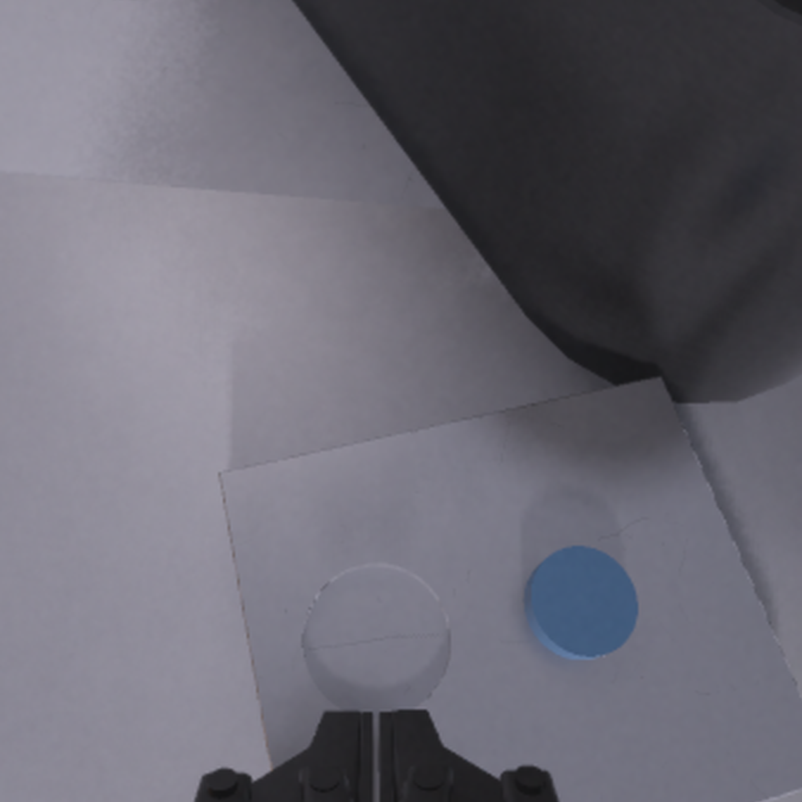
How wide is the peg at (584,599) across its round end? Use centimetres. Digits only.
2.4

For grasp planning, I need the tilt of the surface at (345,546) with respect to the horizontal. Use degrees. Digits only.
0

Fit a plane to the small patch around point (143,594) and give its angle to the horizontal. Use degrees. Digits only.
0

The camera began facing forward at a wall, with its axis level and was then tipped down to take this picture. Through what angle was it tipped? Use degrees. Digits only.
66

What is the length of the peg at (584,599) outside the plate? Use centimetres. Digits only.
0.7

